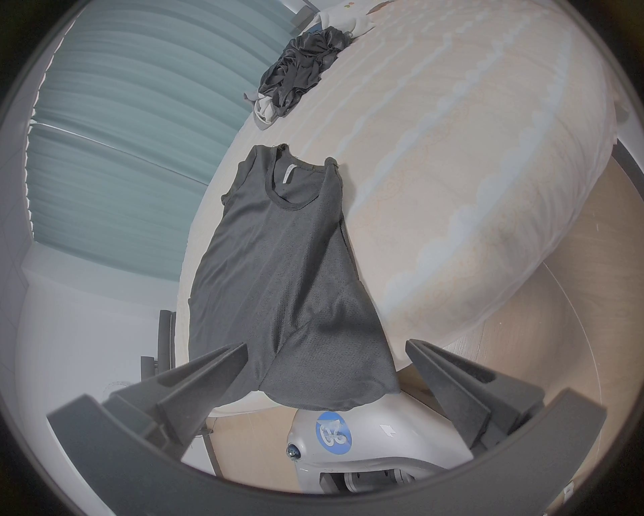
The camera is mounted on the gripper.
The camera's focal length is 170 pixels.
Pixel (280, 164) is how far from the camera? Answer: Approx. 10.4 inches.
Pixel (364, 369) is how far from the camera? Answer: Approx. 4.2 inches.
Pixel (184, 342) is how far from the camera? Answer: Approx. 22.6 inches.
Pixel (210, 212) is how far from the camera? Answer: Approx. 27.4 inches.
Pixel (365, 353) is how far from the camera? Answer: Approx. 4.3 inches.
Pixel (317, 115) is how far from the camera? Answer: Approx. 9.4 inches.
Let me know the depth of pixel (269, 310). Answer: Approx. 7.3 inches.
